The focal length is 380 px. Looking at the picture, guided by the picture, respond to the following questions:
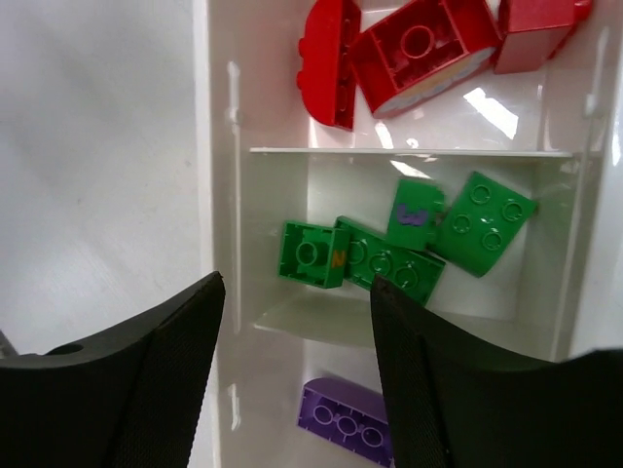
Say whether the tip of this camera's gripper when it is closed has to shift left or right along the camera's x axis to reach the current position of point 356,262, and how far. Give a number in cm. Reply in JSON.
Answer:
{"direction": "right", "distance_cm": 3.1}

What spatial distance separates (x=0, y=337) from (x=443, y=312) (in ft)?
1.498

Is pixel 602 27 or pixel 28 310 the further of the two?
pixel 28 310

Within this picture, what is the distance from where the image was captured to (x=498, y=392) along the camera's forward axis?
0.049m

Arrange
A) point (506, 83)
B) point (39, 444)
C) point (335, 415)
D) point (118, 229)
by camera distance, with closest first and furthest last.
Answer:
point (39, 444)
point (506, 83)
point (335, 415)
point (118, 229)

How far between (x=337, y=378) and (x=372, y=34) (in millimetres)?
202

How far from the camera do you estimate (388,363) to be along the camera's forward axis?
11.4 centimetres

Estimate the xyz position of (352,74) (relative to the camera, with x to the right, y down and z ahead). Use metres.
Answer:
(0.022, -0.086, 0.198)

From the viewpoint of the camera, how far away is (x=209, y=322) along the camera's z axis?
133mm

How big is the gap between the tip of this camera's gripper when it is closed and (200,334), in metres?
0.043

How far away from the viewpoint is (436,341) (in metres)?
0.084

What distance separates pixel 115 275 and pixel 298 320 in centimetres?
20.0

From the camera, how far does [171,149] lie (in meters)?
0.274

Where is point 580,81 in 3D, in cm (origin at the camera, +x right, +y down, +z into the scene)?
(9.1, -5.3, 12.7)

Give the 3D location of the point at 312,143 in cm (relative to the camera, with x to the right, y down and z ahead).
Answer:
(0.1, -5.7, 22.6)

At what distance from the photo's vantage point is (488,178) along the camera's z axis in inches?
6.91

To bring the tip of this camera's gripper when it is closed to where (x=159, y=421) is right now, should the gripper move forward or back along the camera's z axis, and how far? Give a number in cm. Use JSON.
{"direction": "back", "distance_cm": 6.0}

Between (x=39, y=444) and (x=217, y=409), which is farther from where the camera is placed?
(x=217, y=409)

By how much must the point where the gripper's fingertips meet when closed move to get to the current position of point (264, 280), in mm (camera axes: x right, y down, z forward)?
(-18, 4, 49)

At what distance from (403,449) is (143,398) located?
6.4 centimetres

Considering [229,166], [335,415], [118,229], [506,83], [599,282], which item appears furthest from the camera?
[118,229]

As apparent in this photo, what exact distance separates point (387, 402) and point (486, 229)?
0.103 m

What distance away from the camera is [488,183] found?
0.176m

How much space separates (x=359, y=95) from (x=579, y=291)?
146 millimetres

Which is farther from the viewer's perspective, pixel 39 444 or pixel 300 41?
pixel 300 41

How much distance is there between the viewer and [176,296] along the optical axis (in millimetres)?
119

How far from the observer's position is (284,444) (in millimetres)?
240
